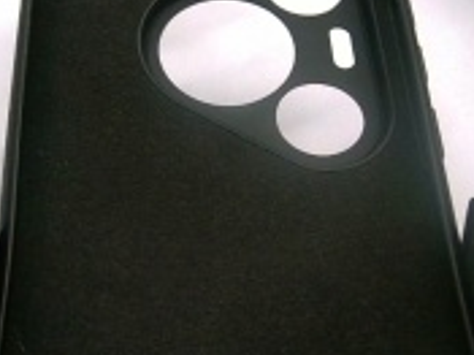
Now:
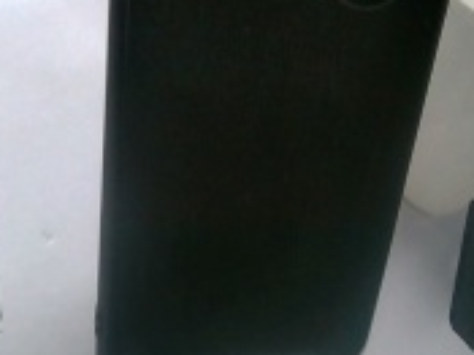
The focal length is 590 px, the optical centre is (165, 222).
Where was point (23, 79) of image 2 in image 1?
hidden
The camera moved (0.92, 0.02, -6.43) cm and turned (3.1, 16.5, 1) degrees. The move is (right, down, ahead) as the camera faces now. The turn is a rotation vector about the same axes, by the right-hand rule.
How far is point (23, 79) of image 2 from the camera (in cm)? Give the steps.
Same point in image 1: hidden, so can't triangulate
Depth ~ 26.7 cm
